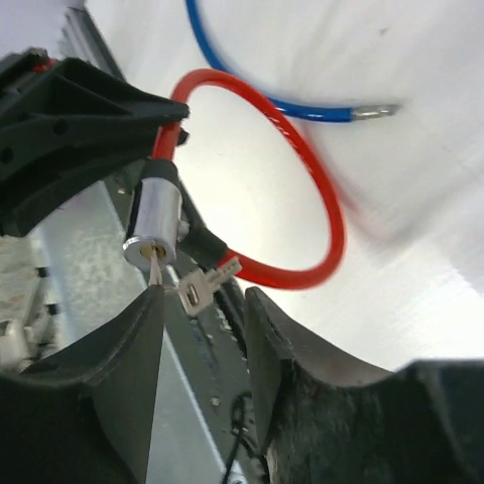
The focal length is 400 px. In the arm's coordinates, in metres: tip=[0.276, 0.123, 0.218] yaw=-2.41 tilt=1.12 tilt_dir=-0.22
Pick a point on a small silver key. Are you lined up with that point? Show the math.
Small silver key: at (197, 287)
Spot straight below the gripper: (430, 262)
Error right in the picture ≈ -0.025 m
Error up in the picture ≈ -0.001 m
Picture right, in the arm's axes = (cos(yaw), sin(yaw)) = (cos(-2.41), sin(-2.41)) = (-0.744, -0.668)
Picture up, in the arm's axes = (-sin(yaw), cos(yaw)) = (0.668, -0.744)
Move = error right · picture right + error up · picture up = -0.025 · (-0.744, -0.668) + (-0.001) · (0.668, -0.744) = (0.018, 0.017) m
Goal = tip + move = (0.276, 0.123) + (0.018, 0.017) = (0.294, 0.140) m
Distance to move = √(0.018² + 0.017²) = 0.025 m
Lined up (within 0.02 m)? 0.025 ≥ 0.02, so no
